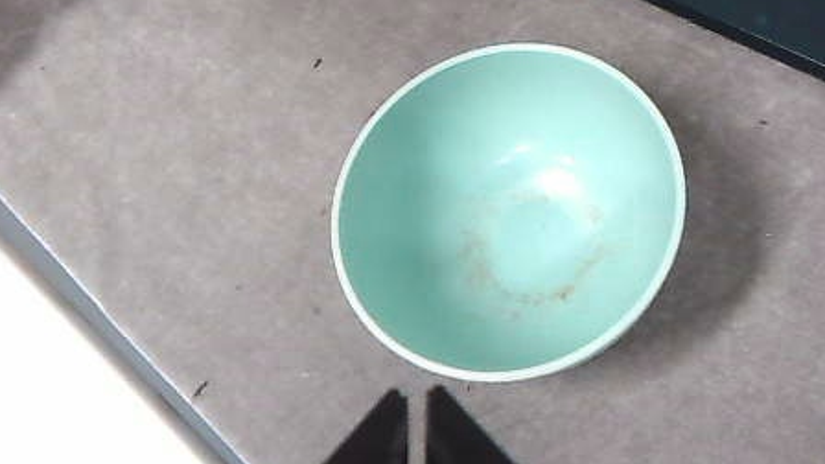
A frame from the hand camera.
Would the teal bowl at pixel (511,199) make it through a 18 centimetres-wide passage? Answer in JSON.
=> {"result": true}
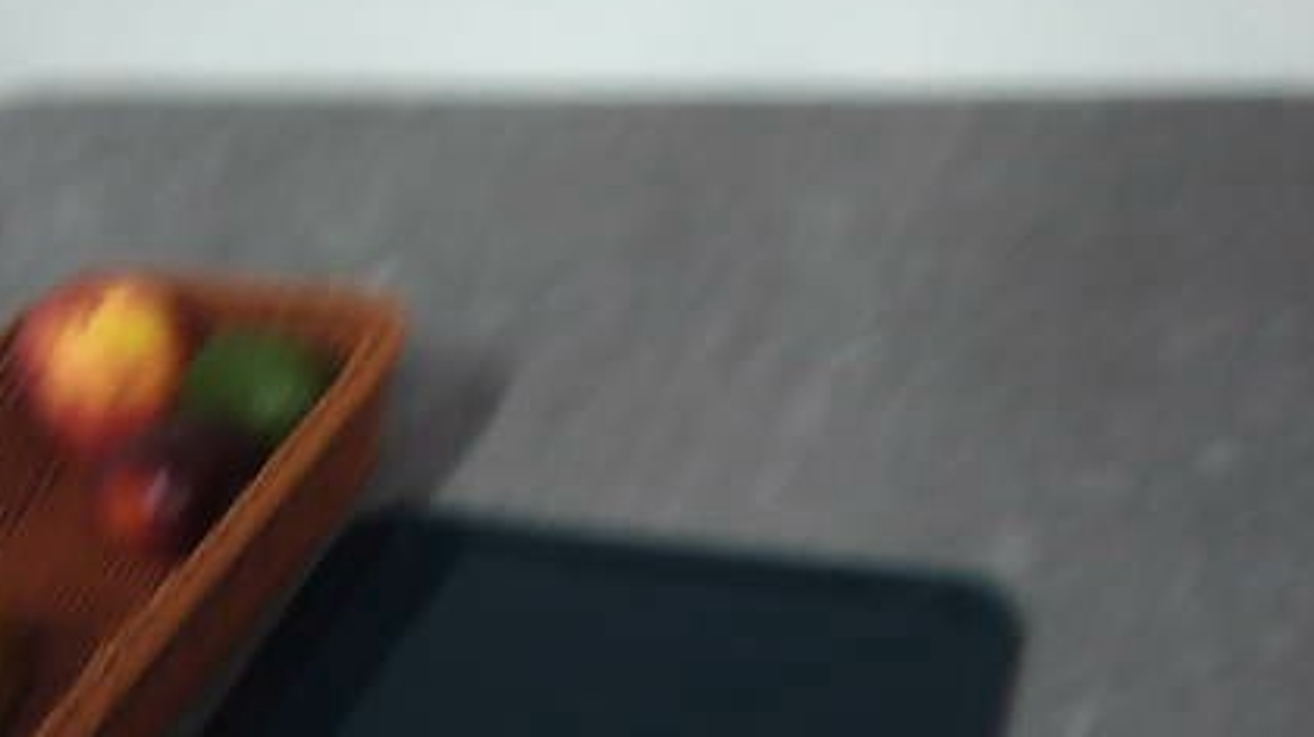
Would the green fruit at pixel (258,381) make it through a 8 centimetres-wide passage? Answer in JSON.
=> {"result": true}
